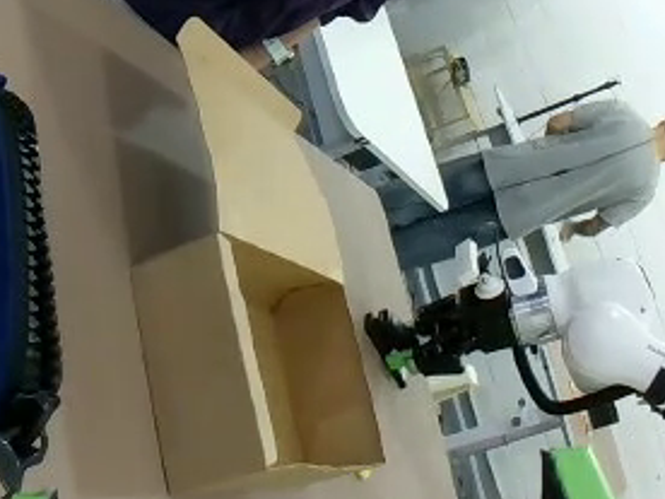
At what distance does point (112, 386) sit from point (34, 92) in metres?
0.229

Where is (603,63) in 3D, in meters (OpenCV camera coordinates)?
(1.532, -1.037, 4.686)

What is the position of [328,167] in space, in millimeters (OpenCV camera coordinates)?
(-5, -113, 1205)

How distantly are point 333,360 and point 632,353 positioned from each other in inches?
15.25

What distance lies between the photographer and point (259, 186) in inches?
29.27

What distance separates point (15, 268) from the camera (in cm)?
40.5

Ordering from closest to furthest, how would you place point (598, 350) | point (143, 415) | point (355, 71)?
point (143, 415) < point (598, 350) < point (355, 71)

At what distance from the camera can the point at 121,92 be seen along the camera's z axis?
0.752 meters

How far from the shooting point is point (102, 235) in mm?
657

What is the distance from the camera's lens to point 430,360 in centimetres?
114.6

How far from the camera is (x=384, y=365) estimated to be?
1.149 meters

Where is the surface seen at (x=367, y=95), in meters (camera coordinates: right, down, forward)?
(0.065, -0.281, 1.577)

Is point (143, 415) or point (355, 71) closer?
point (143, 415)

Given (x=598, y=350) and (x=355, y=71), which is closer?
(x=598, y=350)

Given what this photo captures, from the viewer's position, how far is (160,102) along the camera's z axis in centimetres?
81.4

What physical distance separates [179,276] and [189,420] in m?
0.110

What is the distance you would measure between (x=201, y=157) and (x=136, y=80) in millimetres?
109

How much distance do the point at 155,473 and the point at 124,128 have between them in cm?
30.0

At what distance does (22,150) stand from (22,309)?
9.0 cm

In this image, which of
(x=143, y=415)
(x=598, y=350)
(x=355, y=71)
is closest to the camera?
(x=143, y=415)

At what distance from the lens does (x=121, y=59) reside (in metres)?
0.771

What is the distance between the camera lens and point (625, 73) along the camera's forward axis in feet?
15.143
